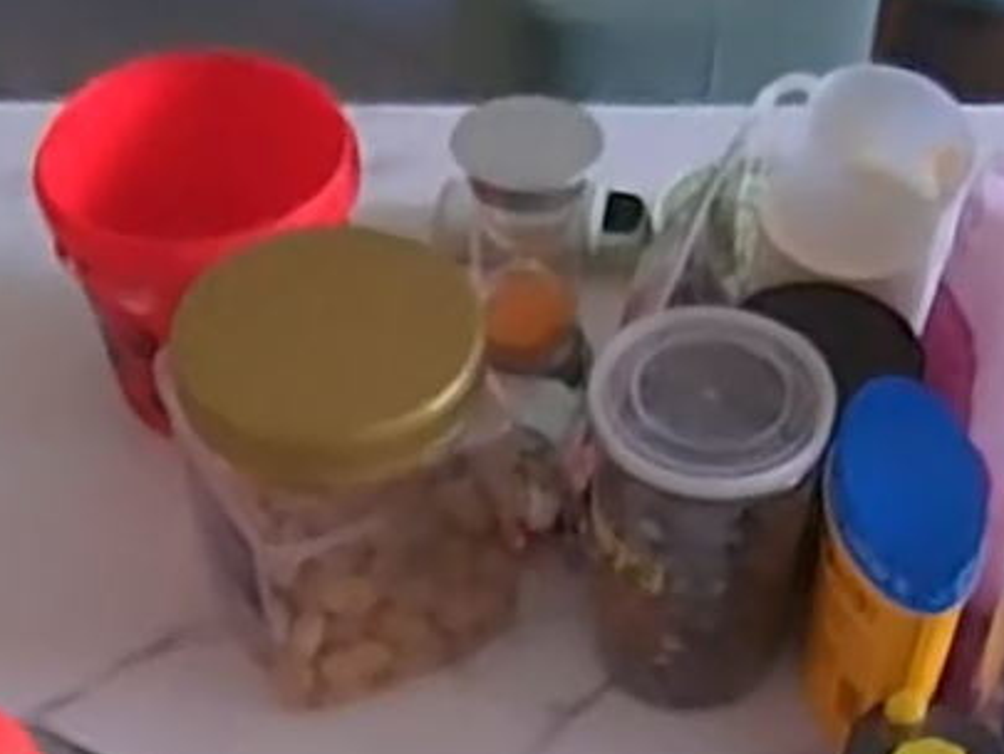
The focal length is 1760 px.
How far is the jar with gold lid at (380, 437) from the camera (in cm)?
68.3
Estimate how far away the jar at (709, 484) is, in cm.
68.2
